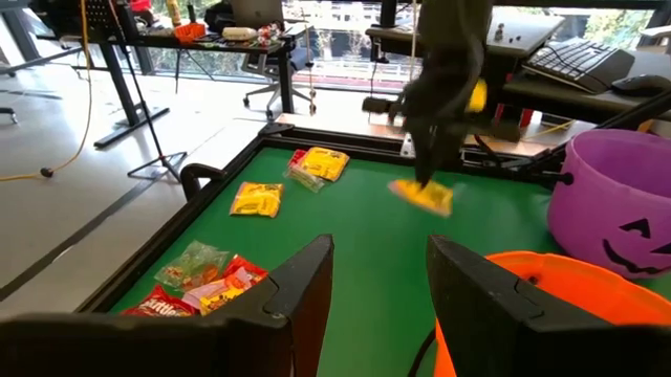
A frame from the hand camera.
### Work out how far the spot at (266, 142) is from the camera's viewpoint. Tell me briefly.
0.69 metres from the camera.

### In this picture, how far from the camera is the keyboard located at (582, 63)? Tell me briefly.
The camera is 0.87 metres from the keyboard located at (582, 63).

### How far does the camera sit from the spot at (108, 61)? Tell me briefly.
Somewhere near 2.45 metres.

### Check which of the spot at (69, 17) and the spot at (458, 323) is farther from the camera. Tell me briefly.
The spot at (69, 17) is the farther one.

